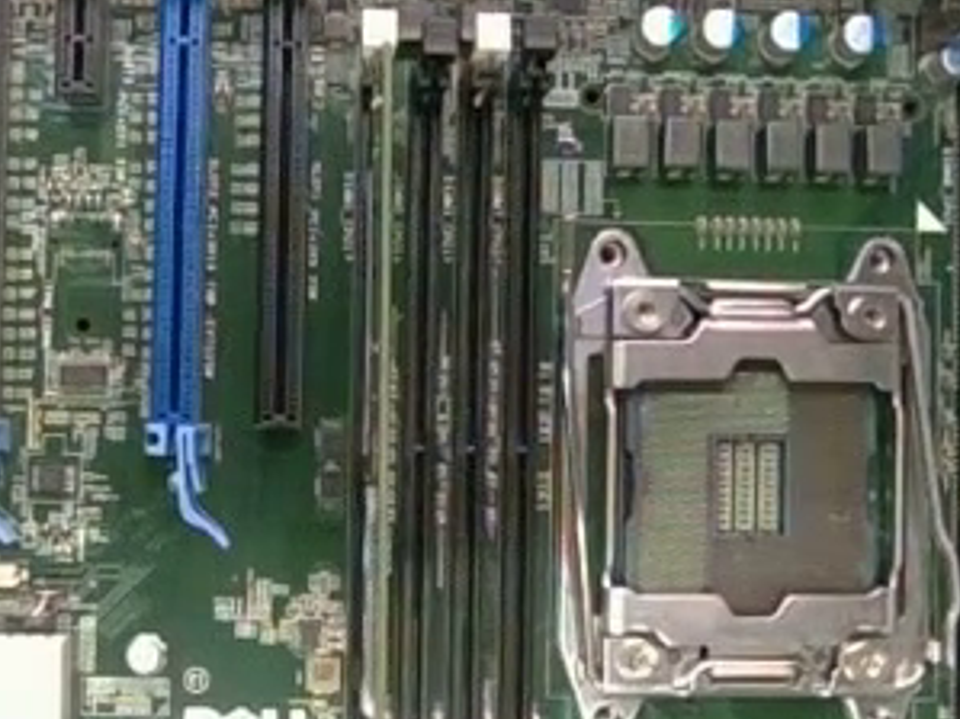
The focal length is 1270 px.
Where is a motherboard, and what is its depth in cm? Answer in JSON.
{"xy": [322, 303], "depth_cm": 25.7}
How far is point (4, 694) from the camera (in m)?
0.245
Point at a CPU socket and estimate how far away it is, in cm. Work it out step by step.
Pixel: (749, 470)
Opposite edges: (756, 284), (756, 694)
Size in pixels = 694 − 284 = 410 px
Physical size ≈ 8.3 cm
Distance = focal length × physical size ÷ size in pixels = 1270 × 8.3 ÷ 410 = 25.7 cm
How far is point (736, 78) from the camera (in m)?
0.261
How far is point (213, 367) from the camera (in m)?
0.256
